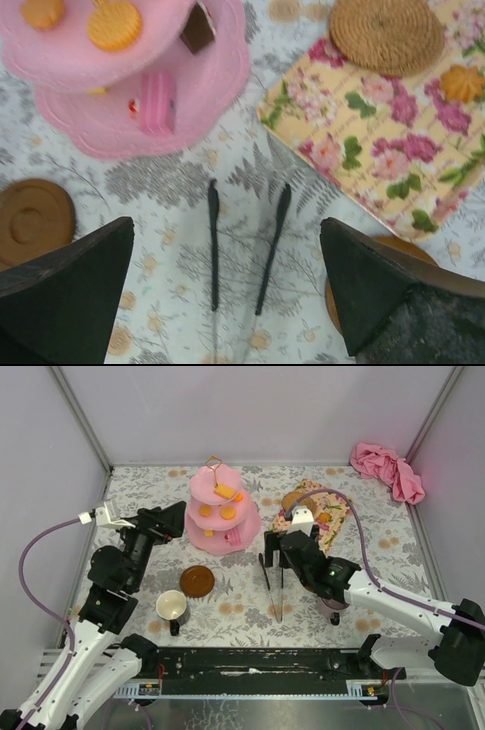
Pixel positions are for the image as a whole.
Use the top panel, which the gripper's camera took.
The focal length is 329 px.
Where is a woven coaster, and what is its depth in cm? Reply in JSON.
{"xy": [386, 34], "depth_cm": 34.8}
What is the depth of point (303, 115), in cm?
35.4
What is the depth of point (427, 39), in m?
0.34
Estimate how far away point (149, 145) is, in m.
0.36
